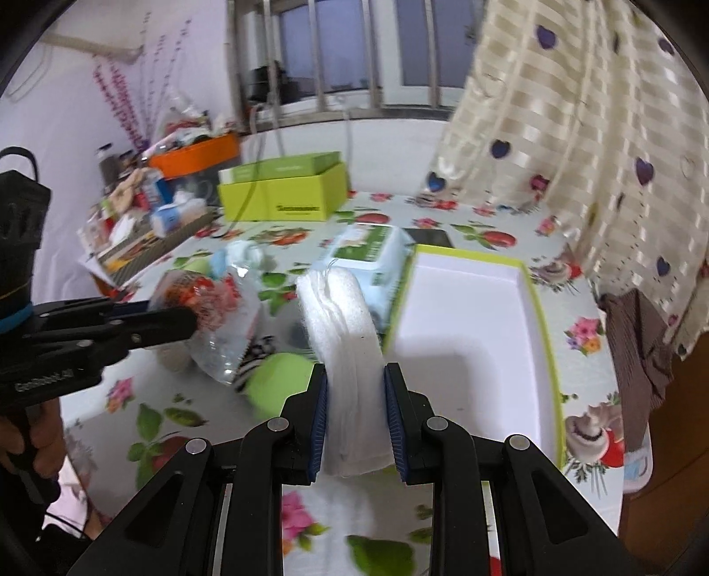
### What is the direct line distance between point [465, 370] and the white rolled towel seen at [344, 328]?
~16.4 cm

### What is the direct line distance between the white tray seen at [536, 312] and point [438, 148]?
~42.6 cm

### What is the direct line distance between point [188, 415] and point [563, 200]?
~73.2 cm

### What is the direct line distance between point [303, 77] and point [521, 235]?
~68.6 cm

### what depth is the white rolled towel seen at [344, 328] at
~12.3 cm

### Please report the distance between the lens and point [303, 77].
~55.8 cm

